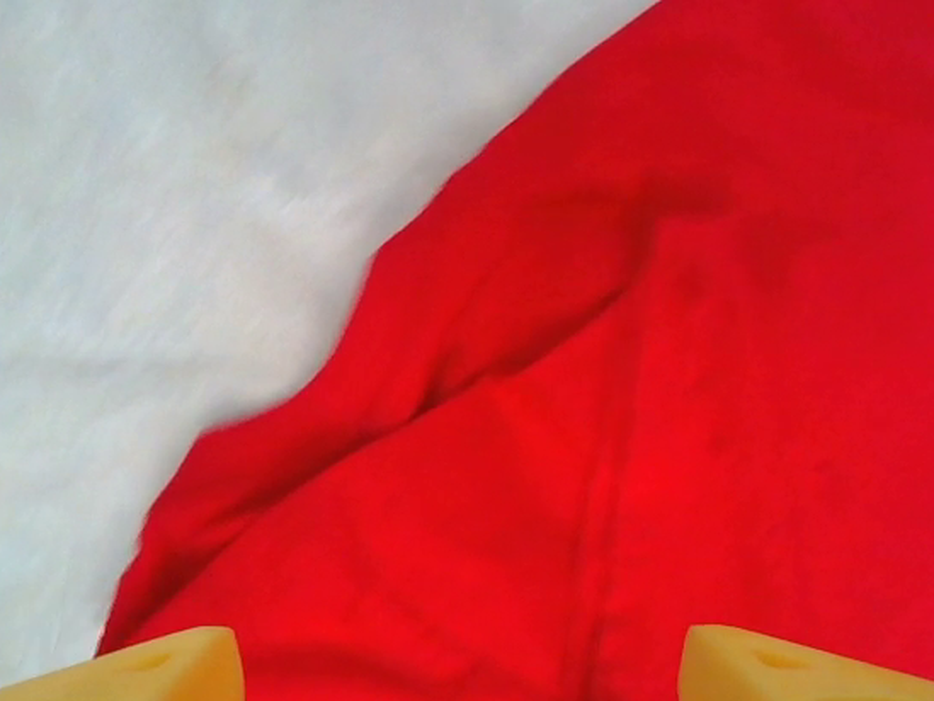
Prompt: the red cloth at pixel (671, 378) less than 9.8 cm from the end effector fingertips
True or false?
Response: false

